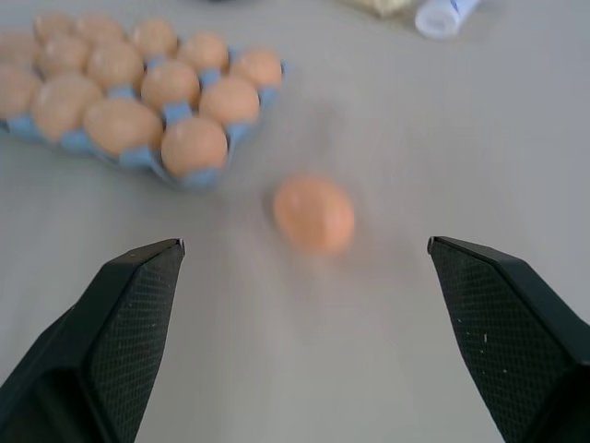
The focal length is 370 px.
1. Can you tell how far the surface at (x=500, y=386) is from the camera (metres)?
0.070
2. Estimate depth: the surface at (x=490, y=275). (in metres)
0.074
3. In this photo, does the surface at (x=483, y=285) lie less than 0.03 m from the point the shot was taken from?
No
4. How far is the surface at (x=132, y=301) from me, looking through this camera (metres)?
0.069
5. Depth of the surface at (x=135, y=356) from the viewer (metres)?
0.069
